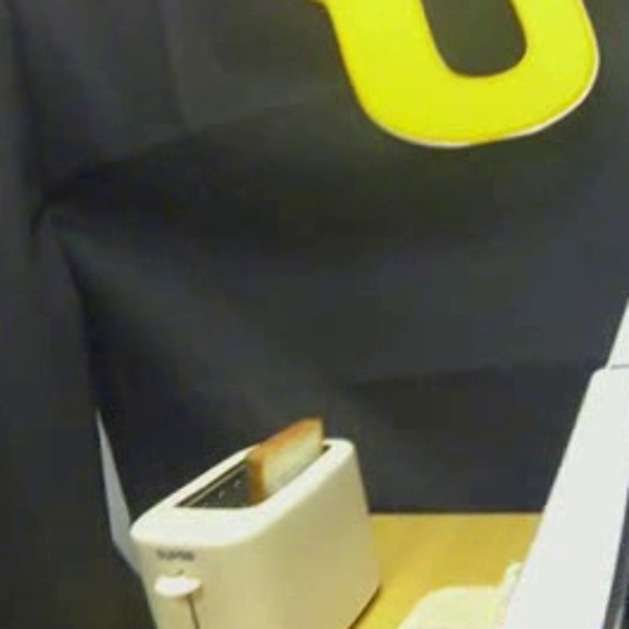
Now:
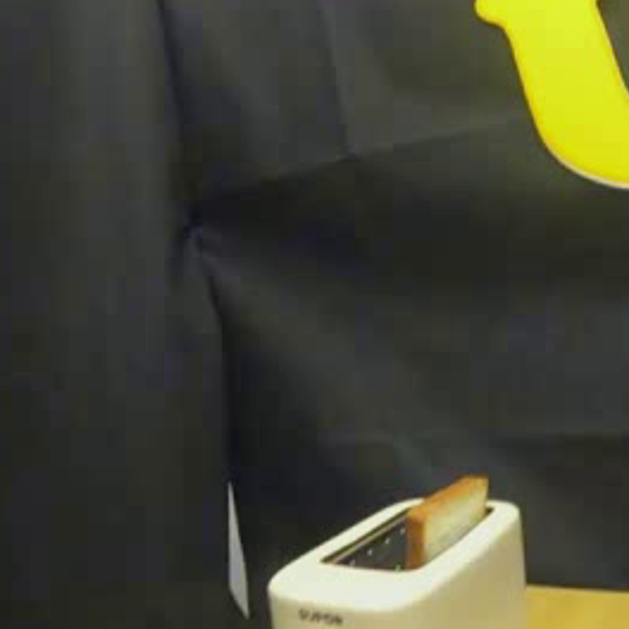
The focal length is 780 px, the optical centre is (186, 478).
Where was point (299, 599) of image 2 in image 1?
[154, 540]
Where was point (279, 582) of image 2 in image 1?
[139, 528]
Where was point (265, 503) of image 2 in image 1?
[138, 459]
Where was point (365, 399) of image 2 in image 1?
[217, 355]
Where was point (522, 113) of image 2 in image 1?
[342, 82]
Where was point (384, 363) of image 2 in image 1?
[231, 322]
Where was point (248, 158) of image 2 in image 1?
[93, 140]
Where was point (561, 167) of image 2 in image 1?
[379, 131]
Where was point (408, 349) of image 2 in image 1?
[251, 307]
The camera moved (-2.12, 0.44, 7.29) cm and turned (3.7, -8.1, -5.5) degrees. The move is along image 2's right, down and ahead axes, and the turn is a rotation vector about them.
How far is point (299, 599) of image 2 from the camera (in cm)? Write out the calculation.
Same point in image 1: (154, 540)
Lens distortion: too large to triangulate
Depth by eye ≈ 48.4 cm
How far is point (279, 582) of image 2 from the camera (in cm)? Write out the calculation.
Same point in image 1: (139, 528)
Lens distortion: too large to triangulate
Depth by eye ≈ 50.0 cm
